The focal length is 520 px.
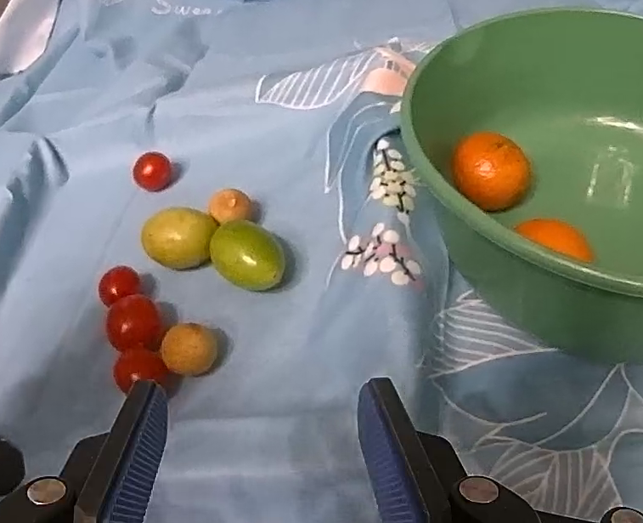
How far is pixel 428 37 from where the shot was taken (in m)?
0.397

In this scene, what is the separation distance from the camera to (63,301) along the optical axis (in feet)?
0.967

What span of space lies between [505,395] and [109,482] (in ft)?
0.552

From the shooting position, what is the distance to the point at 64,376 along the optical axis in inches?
10.04

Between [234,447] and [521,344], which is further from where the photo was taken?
[521,344]

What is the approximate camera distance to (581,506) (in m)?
0.161

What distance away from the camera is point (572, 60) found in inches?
10.49

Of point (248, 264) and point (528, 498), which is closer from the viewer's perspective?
point (528, 498)

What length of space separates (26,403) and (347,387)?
7.06 inches

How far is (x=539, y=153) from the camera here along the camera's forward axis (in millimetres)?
279

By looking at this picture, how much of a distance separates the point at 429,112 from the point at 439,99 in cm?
1.5

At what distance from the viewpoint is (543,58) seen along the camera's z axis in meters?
0.269

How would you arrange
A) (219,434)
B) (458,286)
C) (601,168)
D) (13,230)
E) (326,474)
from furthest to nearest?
(13,230), (601,168), (458,286), (219,434), (326,474)

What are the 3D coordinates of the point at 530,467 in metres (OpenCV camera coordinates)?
(0.081, 0.077, 0.177)

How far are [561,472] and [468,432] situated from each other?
1.64 inches

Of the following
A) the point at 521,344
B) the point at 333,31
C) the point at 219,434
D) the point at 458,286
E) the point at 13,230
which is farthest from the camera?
the point at 333,31

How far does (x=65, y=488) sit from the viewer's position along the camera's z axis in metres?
0.069

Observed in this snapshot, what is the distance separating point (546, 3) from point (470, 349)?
359mm

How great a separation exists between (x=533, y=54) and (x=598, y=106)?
53 mm

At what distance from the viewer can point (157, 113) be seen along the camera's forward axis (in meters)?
0.368

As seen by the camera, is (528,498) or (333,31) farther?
(333,31)

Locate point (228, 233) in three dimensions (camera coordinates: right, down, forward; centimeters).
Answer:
(-4.7, -1.4, 26.1)

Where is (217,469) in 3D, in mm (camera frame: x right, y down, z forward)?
(-36, 75, 174)
